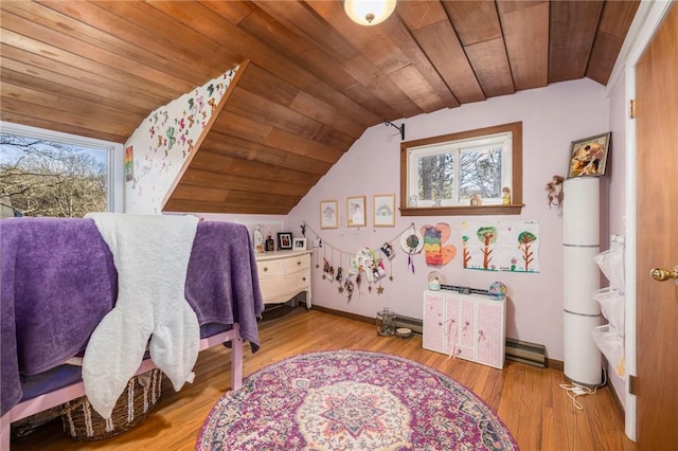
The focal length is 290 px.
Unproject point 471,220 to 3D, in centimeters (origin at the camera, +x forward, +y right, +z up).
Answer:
(245, 113, 4)

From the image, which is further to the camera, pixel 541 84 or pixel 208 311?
pixel 541 84

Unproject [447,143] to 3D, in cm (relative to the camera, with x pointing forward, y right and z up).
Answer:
(260, 98, 74)

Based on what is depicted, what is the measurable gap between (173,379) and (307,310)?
85.9 inches

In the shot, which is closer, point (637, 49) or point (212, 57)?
point (637, 49)

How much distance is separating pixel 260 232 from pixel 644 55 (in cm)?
324

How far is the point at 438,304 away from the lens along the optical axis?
7.82 feet

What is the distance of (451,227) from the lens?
8.36 ft

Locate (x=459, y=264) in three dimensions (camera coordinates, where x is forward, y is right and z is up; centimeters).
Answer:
(252, 105, -34)

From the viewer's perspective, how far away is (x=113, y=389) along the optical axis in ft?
3.92

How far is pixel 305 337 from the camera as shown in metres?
2.66

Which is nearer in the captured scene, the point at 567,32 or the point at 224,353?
the point at 567,32

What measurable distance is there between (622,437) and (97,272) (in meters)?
2.49

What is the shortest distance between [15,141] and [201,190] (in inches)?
53.7

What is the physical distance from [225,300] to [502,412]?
1667 millimetres

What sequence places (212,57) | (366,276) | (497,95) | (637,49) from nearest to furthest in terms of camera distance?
(637,49), (212,57), (497,95), (366,276)

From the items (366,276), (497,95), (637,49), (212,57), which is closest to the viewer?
(637,49)

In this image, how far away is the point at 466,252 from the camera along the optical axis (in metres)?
2.47

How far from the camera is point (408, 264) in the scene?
2.80m

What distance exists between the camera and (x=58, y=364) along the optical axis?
42.8 inches

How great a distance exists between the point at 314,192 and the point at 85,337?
2610mm

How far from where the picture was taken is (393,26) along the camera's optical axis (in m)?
1.49

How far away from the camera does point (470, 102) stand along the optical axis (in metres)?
2.44
